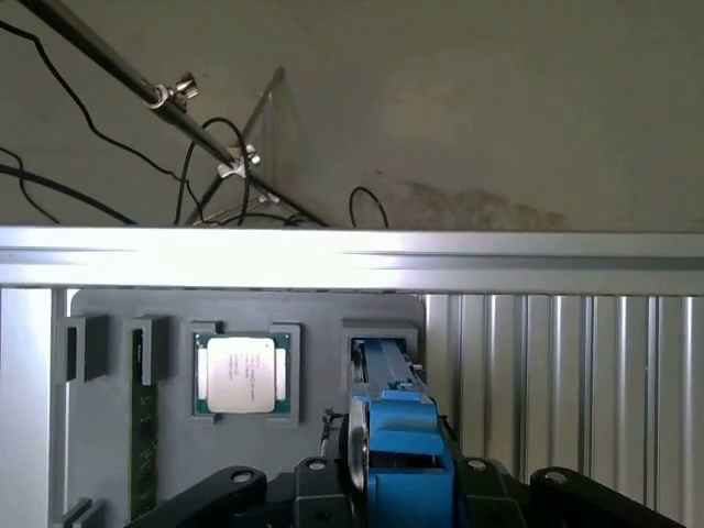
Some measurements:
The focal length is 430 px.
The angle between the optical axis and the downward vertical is 3°.
